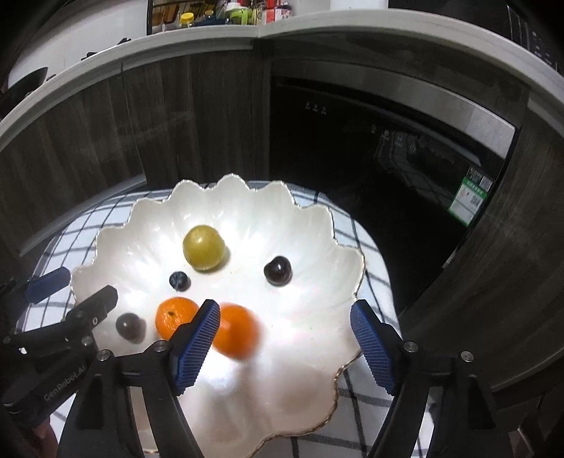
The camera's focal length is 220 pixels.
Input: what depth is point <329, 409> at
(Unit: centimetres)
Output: 9.5 cm
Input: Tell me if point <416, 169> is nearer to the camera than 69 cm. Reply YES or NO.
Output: YES
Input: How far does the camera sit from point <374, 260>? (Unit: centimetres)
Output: 26.3 cm
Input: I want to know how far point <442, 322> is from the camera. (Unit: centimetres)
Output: 34.2 cm
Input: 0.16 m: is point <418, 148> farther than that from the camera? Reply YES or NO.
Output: YES
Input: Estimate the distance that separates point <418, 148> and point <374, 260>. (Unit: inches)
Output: 8.0 in
